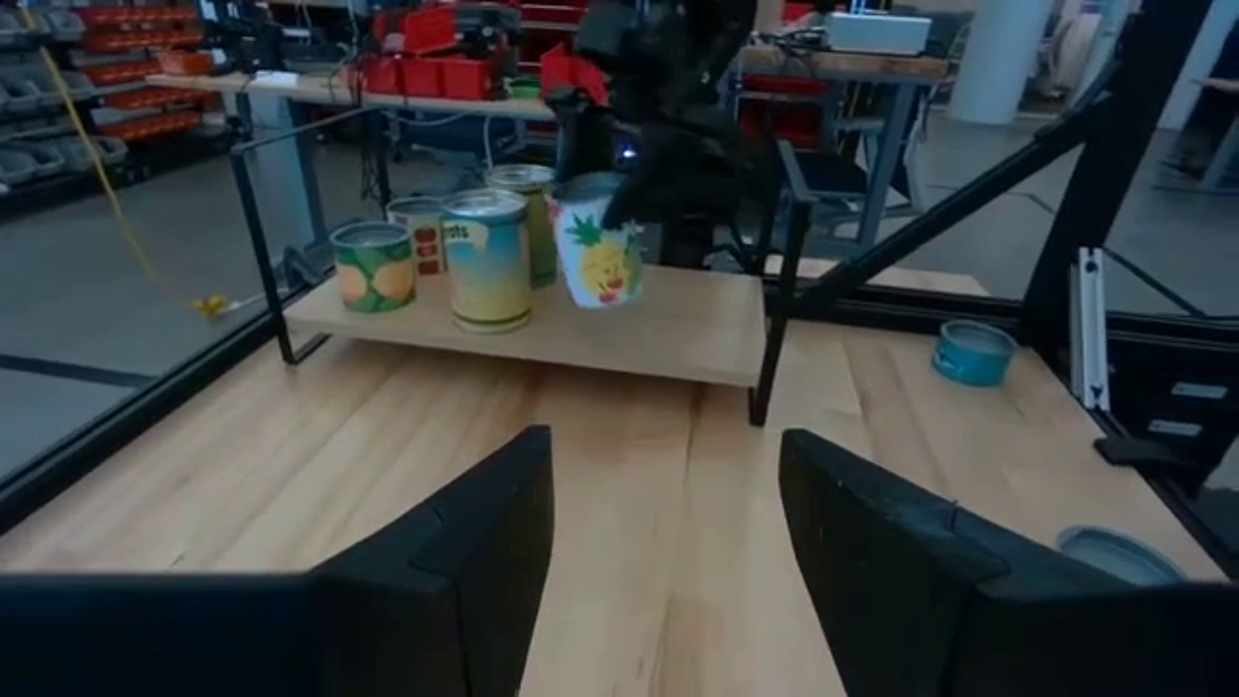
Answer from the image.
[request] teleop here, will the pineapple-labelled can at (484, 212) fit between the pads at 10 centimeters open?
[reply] yes
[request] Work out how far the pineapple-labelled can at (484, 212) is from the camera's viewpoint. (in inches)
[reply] 18.4 inches
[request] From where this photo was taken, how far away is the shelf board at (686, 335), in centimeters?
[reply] 52.1 centimeters
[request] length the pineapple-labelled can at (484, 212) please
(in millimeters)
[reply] 112 millimeters
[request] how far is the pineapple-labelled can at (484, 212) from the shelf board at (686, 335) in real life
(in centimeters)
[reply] 18.8 centimeters
